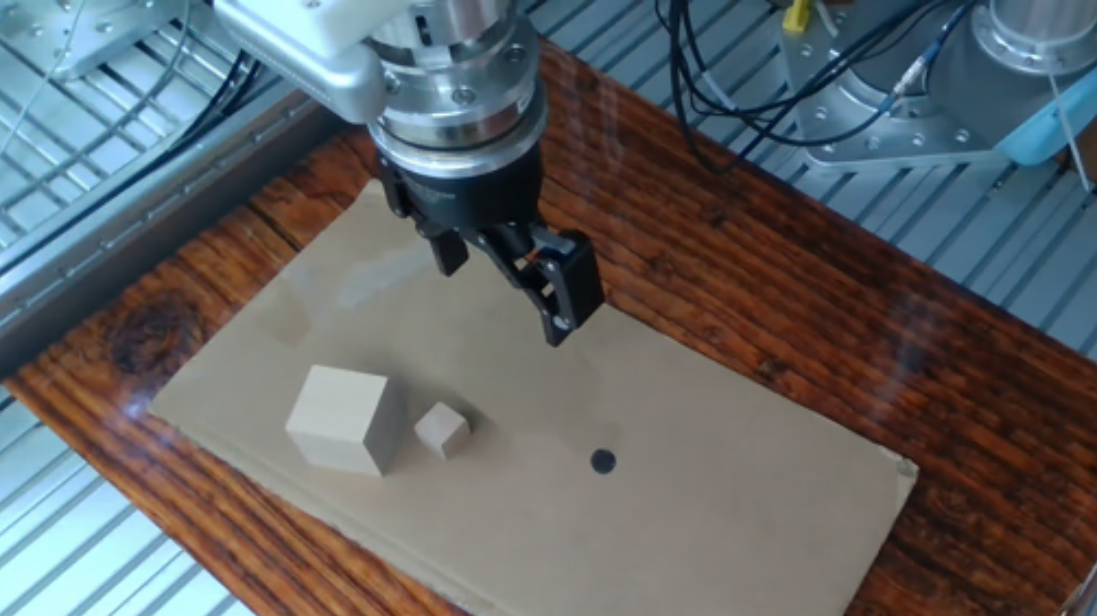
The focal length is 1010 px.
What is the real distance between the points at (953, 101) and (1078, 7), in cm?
15.7
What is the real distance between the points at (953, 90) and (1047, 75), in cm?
9.8
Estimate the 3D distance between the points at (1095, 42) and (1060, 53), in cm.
3.4
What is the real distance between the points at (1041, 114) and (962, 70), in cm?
8.4
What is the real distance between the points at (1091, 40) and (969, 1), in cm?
12.3
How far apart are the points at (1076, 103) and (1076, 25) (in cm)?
7.3
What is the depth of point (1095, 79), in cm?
83.9
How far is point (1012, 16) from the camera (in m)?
0.80
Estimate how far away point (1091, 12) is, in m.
0.78
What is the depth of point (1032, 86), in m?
0.84
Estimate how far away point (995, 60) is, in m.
0.84
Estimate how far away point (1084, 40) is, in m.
0.81
